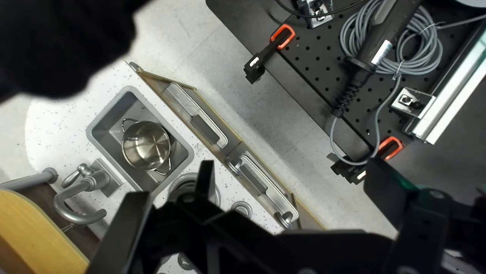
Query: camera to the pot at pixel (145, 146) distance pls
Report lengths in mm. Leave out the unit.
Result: 742
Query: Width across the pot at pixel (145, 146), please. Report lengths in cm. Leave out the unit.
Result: 13.0
